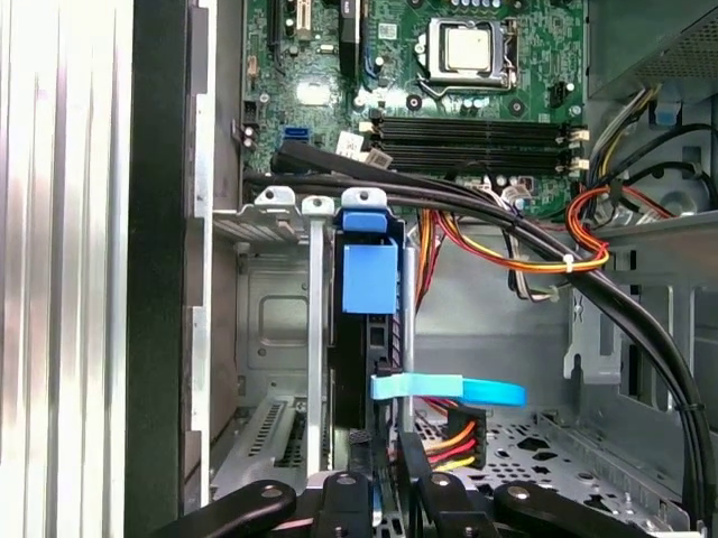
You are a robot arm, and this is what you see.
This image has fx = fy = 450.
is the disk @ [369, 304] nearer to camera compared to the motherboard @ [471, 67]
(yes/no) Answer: yes
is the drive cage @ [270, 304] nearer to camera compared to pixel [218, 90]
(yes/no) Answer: no
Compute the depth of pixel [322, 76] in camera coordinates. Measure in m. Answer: 0.314 m
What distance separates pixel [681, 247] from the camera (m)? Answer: 0.230 m
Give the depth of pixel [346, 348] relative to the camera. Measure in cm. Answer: 17.6 cm
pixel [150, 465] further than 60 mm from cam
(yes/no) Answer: yes
